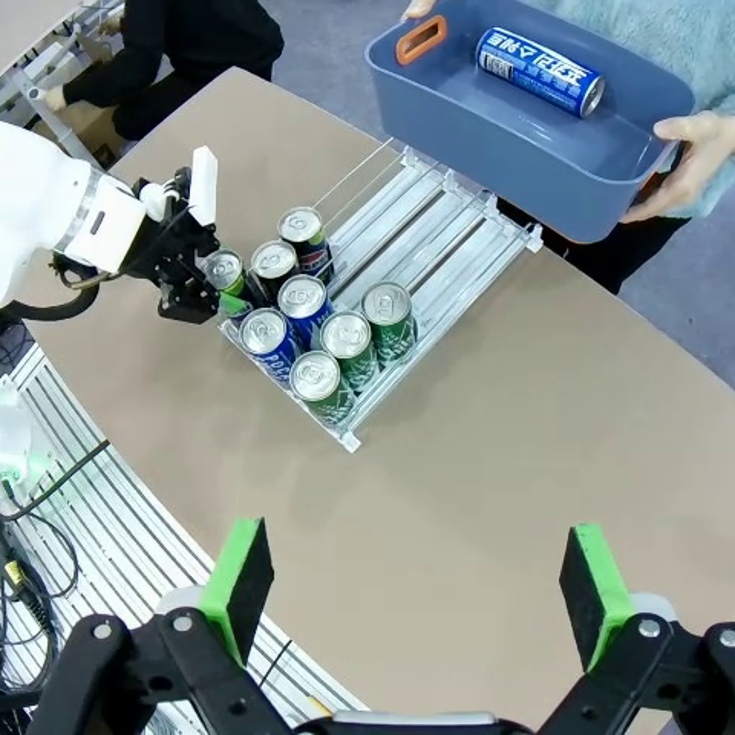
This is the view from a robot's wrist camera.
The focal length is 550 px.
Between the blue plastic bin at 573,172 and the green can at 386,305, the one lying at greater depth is the green can.
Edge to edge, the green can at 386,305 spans 4.4 cm.
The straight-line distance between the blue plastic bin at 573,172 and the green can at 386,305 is 23.1 cm.
